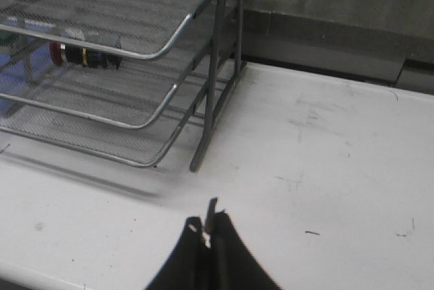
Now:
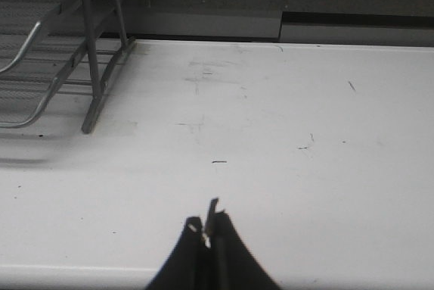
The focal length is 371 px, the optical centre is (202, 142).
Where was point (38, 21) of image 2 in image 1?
[175, 83]
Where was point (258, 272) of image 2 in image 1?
on the gripper
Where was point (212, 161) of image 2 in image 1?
[305, 231]
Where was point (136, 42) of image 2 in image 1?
[247, 66]
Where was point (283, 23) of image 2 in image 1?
[404, 67]
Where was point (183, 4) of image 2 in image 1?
[301, 37]
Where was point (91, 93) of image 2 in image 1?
[201, 126]
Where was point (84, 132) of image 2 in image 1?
[191, 170]
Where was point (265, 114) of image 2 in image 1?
[366, 182]
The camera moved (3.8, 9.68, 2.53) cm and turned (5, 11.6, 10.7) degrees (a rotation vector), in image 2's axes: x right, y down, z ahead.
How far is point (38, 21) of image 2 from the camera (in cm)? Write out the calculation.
In image 1: (175, 83)
Lens distortion: small
Without the rotation = (175, 83) rotated by (-5, -11.6, -10.7) degrees = (90, 127)
Shift in y = 127 − 21 = 106 px
Pixels from centre = 127 − 142 = -15 px
Depth = (focal length × move down − pixels from centre × move ahead) / shift = (371 × 9.68 − (-15) × 2.53) / 106 = (3591.28 − (-37.95)) / 106 = 3629.23 / 106 = 34.2 cm
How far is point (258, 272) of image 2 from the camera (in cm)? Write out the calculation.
In image 1: it moves with the camera, so can't triangulate
Depth ≈ 8.1 cm
